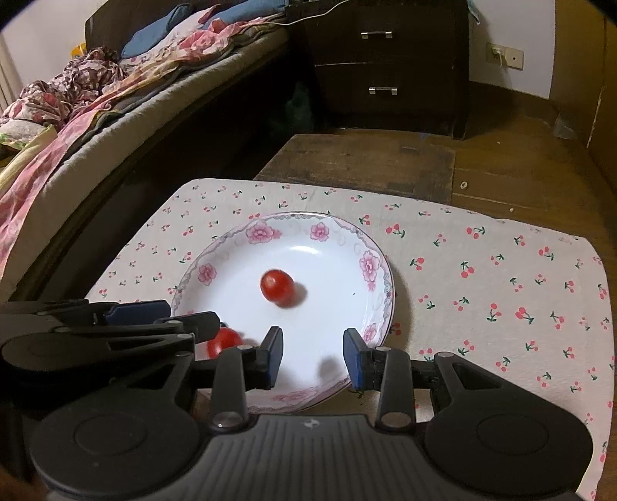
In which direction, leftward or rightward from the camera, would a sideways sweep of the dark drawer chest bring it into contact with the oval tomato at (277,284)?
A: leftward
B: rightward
A: leftward
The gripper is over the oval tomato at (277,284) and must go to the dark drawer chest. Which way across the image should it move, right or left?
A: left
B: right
B: right
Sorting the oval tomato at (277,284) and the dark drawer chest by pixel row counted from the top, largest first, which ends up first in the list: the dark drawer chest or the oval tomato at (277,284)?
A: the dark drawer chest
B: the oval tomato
B: the oval tomato
